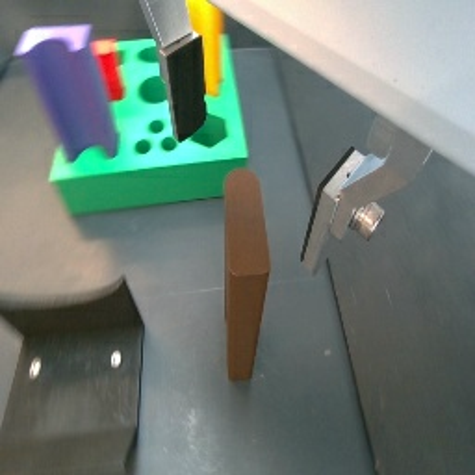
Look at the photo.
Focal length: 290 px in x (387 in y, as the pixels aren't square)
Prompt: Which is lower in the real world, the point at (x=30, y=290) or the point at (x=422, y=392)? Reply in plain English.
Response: The point at (x=30, y=290) is lower.

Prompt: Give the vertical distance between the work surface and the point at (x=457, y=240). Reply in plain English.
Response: It's 9.6 centimeters up.

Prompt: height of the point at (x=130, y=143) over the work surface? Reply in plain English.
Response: Its height is 5.0 centimeters.

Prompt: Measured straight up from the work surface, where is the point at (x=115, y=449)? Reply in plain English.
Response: Its height is 2.7 centimeters.

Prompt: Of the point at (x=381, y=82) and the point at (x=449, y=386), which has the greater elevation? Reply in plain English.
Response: It's the point at (x=381, y=82).

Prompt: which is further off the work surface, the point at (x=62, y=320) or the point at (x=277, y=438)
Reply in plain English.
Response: It's the point at (x=62, y=320).

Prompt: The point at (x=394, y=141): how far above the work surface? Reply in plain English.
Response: Its height is 23.3 centimeters.

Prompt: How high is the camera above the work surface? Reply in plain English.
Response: It's 29.0 centimeters up.

